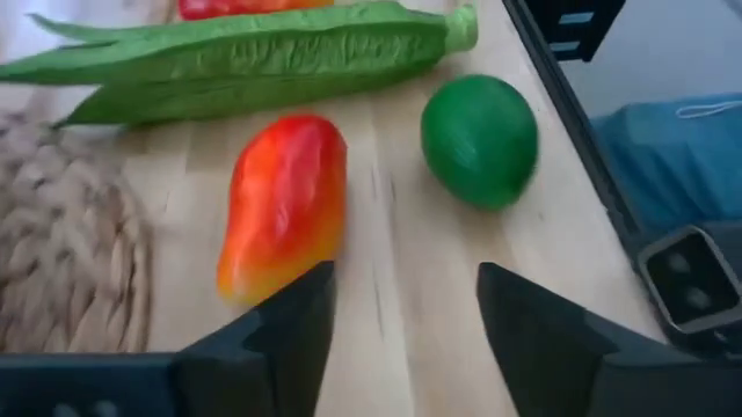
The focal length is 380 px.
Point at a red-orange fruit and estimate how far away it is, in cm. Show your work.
Position in the image: (284, 202)
Edge pixels: (228, 202), (344, 220)
Size in pixels = √((344 − 228)² + (220 − 202)²) = 117 px
Real size ≈ 6.0 cm
Distance = focal length × real size / size in pixels = 380 × 6.0 / 117 = 19.5 cm
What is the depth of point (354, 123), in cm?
27.5
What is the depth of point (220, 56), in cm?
24.1
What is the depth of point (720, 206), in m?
0.487
